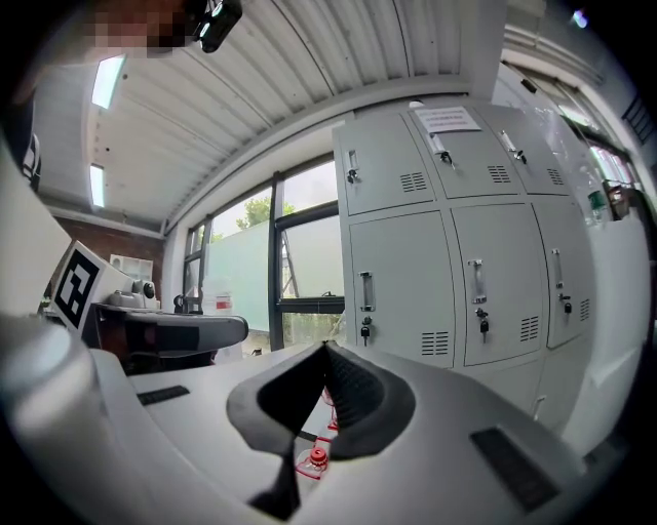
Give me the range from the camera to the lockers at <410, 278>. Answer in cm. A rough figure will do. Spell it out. thirty-seven centimetres
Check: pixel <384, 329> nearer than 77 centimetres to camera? yes
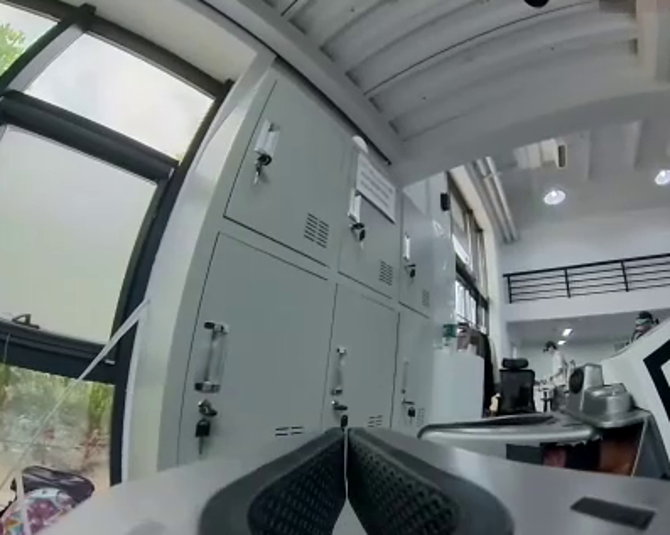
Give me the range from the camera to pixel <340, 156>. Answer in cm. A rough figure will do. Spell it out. seventy centimetres
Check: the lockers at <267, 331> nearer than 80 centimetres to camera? yes
